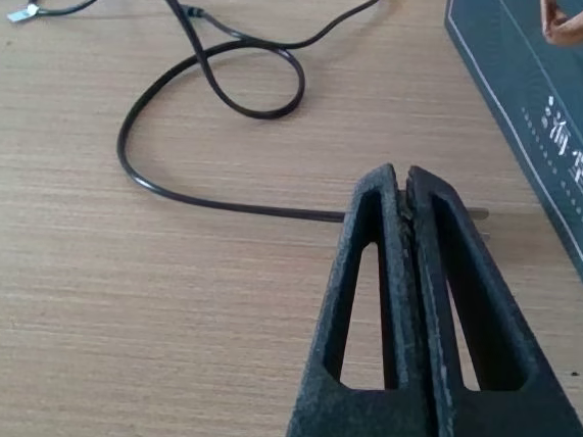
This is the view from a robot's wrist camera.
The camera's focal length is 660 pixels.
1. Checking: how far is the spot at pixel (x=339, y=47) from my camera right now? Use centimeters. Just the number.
40.8
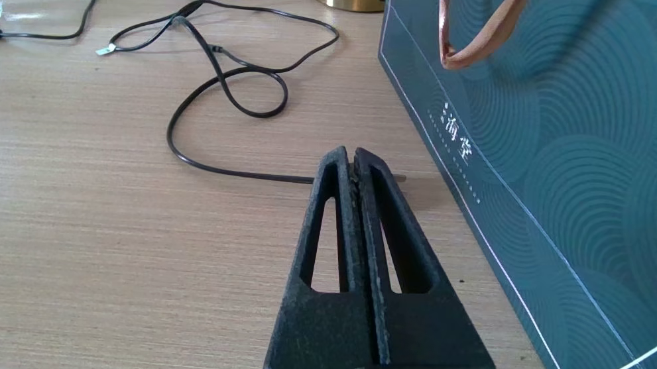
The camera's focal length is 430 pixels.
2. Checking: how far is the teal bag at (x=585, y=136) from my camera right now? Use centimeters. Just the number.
18.0
